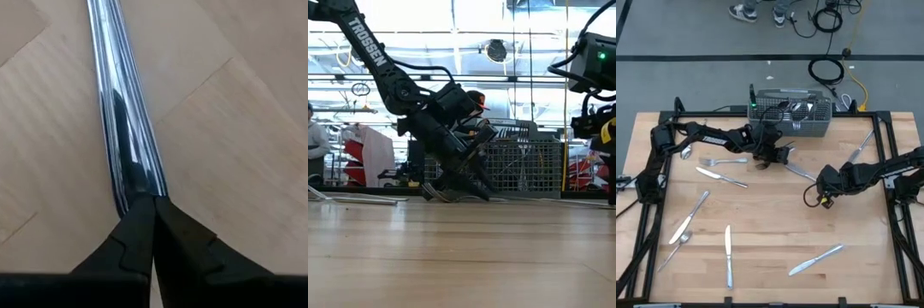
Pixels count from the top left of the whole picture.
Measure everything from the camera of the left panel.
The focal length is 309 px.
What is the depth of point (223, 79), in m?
0.103
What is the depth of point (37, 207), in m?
0.100
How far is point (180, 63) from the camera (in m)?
0.101
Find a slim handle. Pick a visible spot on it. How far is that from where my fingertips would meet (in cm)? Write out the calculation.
Where the fingertips would meet: at (152, 205), depth ~ 10.9 cm
Slim handle: at (114, 86), depth ~ 9.9 cm
Forward = object depth - fingertip depth = 9.9 - 10.9 = -1.0 cm
Right of the fingertips ~ -1.3 cm
Down from the fingertips ~ -4.0 cm
Total distance = sqrt(forward**2 + right**2 + down**2) = sqrt((-1.0)**2 + (-1.3)**2 + (-4.0)**2) = 4.3 cm
